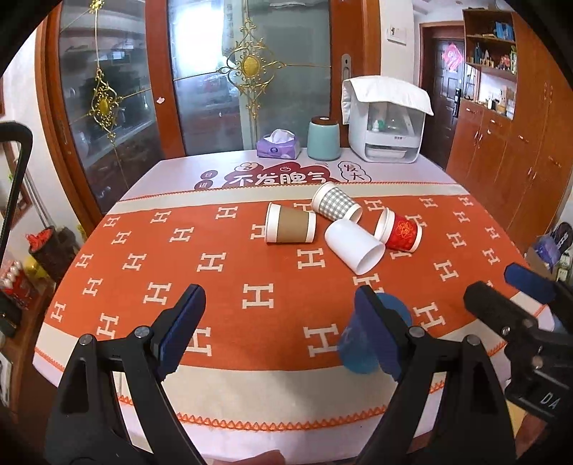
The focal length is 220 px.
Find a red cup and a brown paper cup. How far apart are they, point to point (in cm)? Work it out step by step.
Red cup: pixel (394, 231), depth ≈ 34.4 cm
Brown paper cup: pixel (287, 225), depth ≈ 37.1 cm
Difference in the image plane ≈ 18.6 cm
Depth difference = 37.1 - 34.4 = 2.7 cm
Total distance = √(difference in the image plane² + depth difference²) = √(18.6² + 2.7²) = 18.8 cm
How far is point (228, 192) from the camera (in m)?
0.558
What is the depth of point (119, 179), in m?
1.054
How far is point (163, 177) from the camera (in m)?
0.669
